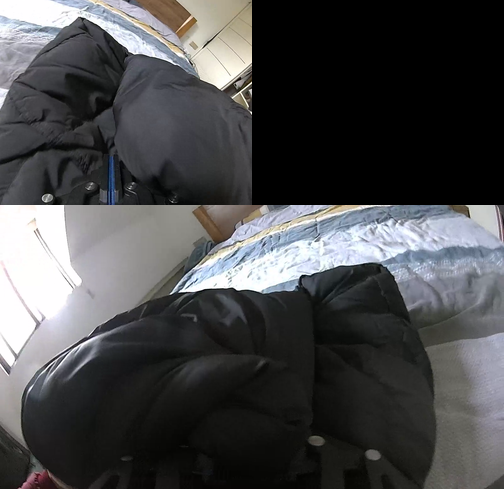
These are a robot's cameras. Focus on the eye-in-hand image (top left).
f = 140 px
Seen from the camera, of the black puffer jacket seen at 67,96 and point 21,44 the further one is point 21,44.
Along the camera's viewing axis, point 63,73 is 0.136 m out.
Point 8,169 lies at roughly 0.073 m from the camera.
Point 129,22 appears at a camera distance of 0.852 m.
